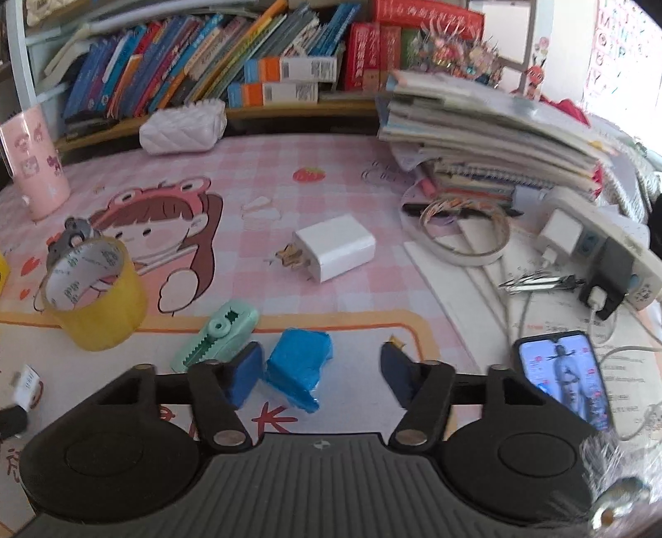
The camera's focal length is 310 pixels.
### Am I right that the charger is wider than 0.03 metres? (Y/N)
Y

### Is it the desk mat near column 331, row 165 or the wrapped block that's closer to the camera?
The wrapped block

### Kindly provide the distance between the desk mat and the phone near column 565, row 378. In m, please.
0.347 metres

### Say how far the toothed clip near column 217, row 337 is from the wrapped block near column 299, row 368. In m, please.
0.059 metres

